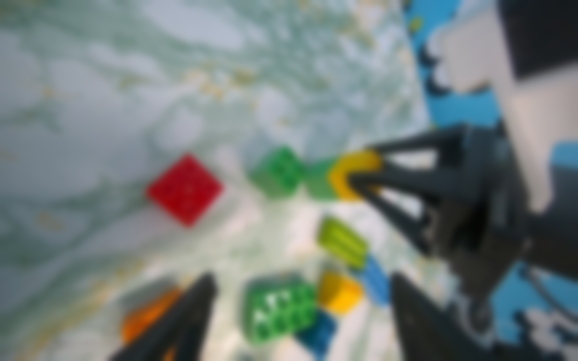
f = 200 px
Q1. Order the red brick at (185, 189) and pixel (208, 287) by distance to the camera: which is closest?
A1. pixel (208, 287)

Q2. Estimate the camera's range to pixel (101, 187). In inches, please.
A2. 5.1 inches

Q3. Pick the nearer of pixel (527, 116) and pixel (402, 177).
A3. pixel (527, 116)

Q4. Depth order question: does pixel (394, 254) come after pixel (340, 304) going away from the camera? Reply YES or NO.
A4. YES

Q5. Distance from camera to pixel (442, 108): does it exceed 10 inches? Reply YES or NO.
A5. YES

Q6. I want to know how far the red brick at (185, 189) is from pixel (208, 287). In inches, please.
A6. 2.3 inches

